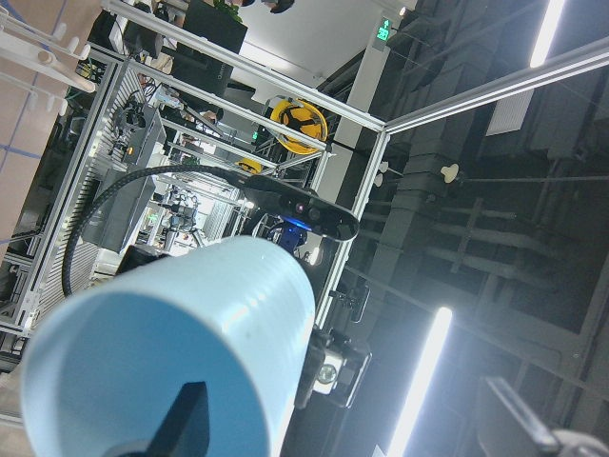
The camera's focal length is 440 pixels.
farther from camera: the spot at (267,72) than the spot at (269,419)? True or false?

true

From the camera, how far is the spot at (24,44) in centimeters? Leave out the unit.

57.3

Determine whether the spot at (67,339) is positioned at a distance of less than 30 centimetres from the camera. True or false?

true

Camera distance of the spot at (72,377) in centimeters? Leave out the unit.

13.8

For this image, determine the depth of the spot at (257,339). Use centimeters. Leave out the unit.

11.9

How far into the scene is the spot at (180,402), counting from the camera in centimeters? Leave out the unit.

12.9

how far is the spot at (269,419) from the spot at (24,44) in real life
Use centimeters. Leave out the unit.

65.4

